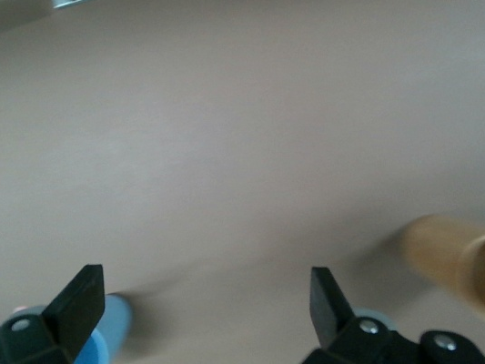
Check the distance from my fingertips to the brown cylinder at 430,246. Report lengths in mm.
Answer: Close to 307 millimeters.
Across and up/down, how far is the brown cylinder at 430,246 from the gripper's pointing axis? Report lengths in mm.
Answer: Move the gripper 222 millimeters to the right and 70 millimeters down.
